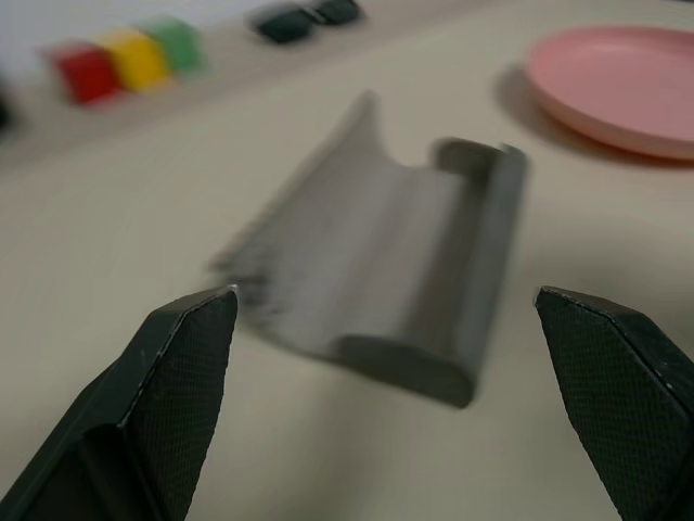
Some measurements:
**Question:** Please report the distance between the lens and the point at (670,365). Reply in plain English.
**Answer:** That's 0.064 m.

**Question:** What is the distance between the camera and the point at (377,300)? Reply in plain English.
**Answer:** 0.202 m, roughly.

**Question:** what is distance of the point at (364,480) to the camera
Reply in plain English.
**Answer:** The camera is 0.139 m from the point at (364,480).

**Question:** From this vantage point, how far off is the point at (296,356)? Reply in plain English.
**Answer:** It's roughly 0.182 m from the lens.

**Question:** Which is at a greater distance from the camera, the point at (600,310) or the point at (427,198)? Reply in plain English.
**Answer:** The point at (427,198) is farther.

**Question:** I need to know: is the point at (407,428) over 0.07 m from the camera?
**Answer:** Yes

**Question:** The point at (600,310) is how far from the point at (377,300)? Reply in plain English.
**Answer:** Estimated: 0.129 m.

